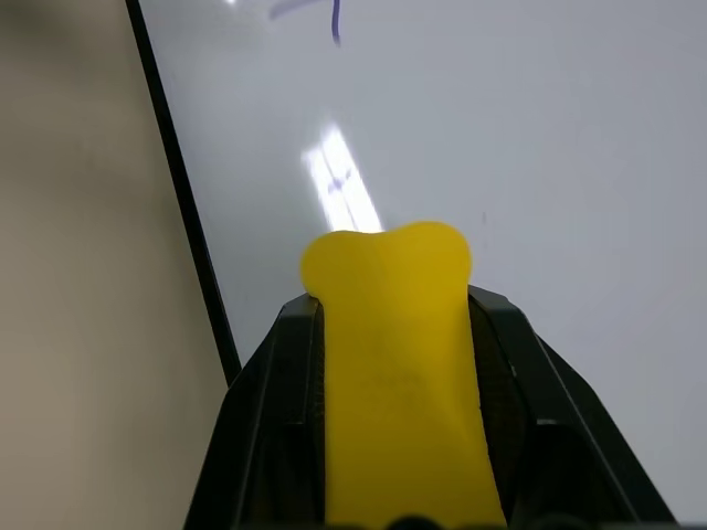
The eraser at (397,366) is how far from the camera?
8.2 cm
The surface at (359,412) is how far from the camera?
7.9 cm
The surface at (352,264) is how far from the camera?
9.1 cm
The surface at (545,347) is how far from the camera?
7.5 cm
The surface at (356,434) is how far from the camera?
7.7 cm
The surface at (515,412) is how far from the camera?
6.5 cm
